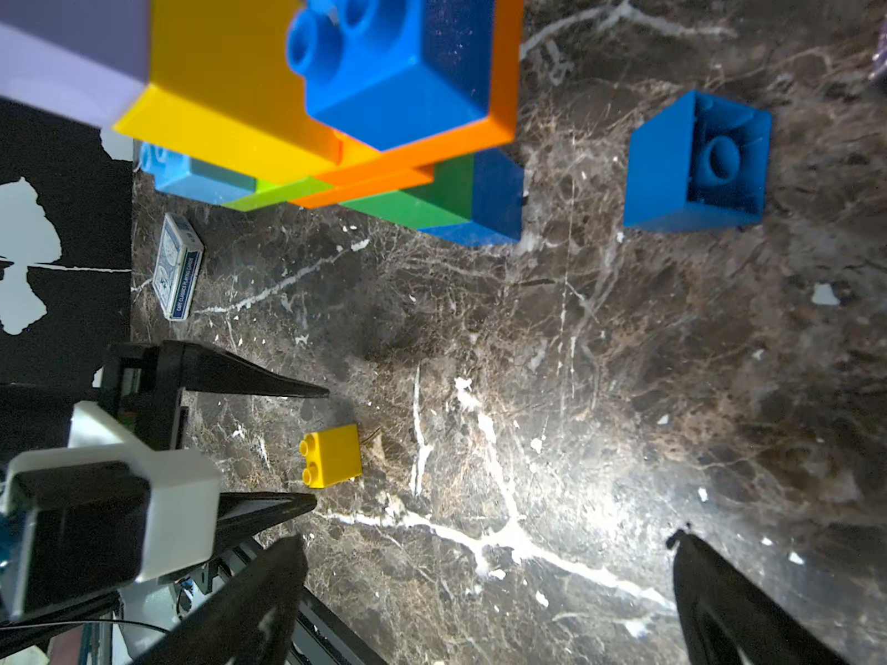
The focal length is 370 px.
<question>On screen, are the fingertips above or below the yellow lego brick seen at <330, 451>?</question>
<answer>below</answer>
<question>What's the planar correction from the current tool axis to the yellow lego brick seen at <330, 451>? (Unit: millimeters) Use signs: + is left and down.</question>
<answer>[+97, +74]</answer>
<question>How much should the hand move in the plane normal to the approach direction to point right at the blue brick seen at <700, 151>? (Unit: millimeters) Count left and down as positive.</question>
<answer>[-68, -86]</answer>
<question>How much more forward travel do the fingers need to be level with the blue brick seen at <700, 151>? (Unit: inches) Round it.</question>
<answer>3</answer>
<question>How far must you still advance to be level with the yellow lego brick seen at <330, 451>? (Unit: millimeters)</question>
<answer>117</answer>
